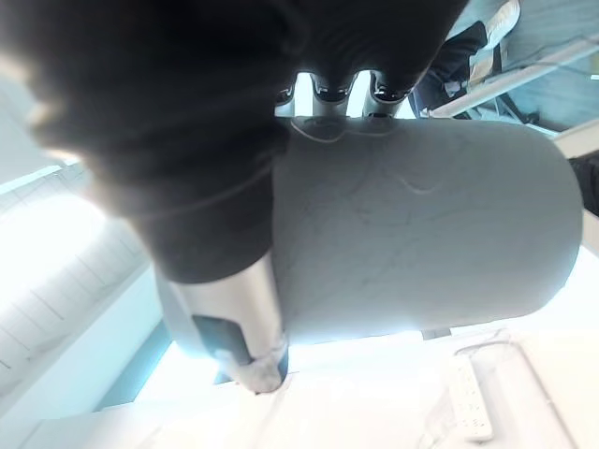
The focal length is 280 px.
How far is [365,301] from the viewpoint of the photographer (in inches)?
3.45

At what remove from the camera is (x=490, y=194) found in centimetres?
8.9

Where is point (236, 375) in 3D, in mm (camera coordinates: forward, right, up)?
(84, -16, -42)

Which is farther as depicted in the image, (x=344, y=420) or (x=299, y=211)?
(x=344, y=420)

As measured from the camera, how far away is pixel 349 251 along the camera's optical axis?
0.083 m

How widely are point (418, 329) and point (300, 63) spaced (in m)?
0.093

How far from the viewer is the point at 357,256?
0.275 ft

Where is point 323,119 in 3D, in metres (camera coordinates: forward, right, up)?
(0.094, 0.011, 0.039)

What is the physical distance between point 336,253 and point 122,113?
0.061 meters

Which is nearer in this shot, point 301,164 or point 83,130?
point 83,130

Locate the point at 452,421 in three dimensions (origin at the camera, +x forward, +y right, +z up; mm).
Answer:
(729, 423, -487)

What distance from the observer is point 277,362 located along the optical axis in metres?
0.085

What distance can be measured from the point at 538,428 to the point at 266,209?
0.936 metres

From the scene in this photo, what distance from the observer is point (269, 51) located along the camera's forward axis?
5.5cm

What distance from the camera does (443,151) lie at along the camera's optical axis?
91 mm

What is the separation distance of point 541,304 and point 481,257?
1.40 inches

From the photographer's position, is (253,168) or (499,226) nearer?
(253,168)

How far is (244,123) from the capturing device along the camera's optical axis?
5.8cm

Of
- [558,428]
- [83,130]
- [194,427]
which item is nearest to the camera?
[83,130]

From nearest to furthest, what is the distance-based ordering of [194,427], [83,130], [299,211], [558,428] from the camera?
[83,130] → [299,211] → [558,428] → [194,427]

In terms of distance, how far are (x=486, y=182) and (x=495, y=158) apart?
10 mm

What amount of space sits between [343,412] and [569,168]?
3.103 ft

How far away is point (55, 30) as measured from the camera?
4.2 cm
